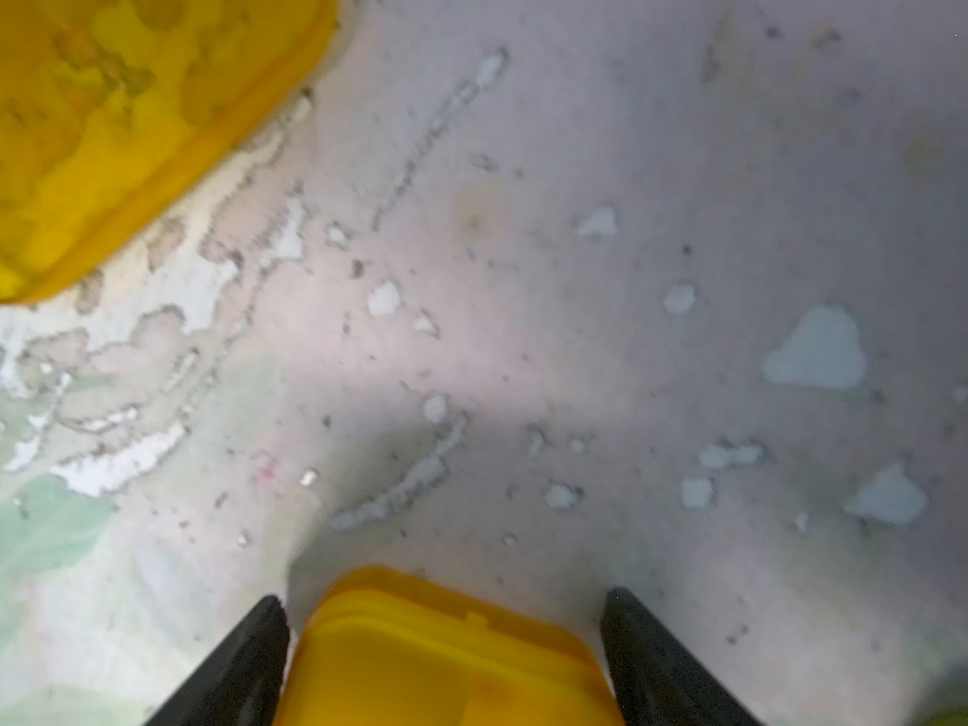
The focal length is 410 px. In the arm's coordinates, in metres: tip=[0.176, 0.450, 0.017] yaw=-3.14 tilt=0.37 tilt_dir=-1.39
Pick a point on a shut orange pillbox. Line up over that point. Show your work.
Shut orange pillbox: at (446, 666)
Where the gripper would land: (436, 607)
Gap right in the picture ≈ 0.003 m
Gap up in the picture ≈ -0.004 m
Picture right, in the arm's axes = (cos(yaw), sin(yaw)) = (cos(-3.14), sin(-3.14)) = (-1.000, -0.002)
Picture up, in the arm's axes = (-sin(yaw), cos(yaw)) = (0.002, -1.000)
Move = gap right × picture right + gap up × picture up = 0.003 × (-1.000, -0.002) + (-0.004) × (0.002, -1.000) = (-0.003, 0.004) m
New position = tip + move = (0.176, 0.450) + (-0.003, 0.004) = (0.173, 0.454) m
Length of the move = √((-0.003)² + 0.004²) = 0.005 m
Lined up before the move (within 0.02 m)? 0.005 < 0.02, so yes
